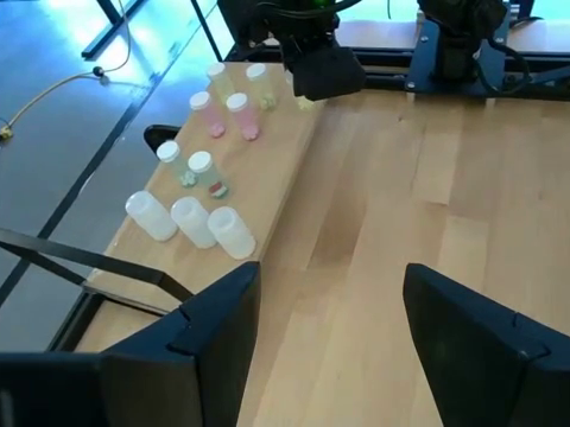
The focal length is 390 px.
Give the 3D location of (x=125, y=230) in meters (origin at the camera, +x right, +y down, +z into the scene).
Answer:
(-0.197, 0.021, 0.481)

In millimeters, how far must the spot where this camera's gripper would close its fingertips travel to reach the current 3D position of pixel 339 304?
321

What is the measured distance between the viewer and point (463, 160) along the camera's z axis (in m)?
0.478

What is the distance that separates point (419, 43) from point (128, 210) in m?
0.480

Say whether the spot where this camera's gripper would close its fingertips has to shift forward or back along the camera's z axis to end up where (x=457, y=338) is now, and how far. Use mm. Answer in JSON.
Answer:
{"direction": "back", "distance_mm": 35}

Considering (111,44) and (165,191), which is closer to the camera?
(165,191)

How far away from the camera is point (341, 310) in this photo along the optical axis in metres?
0.412

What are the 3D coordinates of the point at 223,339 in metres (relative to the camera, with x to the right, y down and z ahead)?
(-0.012, 0.024, 0.073)

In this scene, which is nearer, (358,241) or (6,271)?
(358,241)

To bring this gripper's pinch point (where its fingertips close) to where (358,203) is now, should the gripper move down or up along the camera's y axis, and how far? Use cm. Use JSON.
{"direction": "up", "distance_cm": 3.2}

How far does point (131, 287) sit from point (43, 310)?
142.2 centimetres

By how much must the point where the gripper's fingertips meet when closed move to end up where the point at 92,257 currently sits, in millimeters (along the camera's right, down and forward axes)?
(-160, 14, 186)

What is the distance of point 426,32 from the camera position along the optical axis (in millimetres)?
584

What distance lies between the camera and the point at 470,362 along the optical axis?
0.229 feet

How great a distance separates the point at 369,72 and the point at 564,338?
58.0 centimetres

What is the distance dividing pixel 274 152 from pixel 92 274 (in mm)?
266

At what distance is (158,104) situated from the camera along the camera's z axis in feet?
7.173

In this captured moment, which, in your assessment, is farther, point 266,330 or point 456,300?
point 266,330

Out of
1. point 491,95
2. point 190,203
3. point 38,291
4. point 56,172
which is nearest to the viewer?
point 190,203

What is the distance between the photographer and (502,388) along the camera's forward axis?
0.198 feet

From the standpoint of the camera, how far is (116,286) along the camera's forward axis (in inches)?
17.44

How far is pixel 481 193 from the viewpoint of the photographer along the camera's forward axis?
0.447 metres

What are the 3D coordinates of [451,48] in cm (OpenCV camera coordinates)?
(21.6, -21.5, 48.8)

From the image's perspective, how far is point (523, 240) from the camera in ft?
1.327

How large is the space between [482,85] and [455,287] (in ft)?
1.697

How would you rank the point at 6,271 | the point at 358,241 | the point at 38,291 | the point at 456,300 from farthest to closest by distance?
the point at 6,271
the point at 38,291
the point at 358,241
the point at 456,300

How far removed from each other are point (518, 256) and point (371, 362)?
193 millimetres
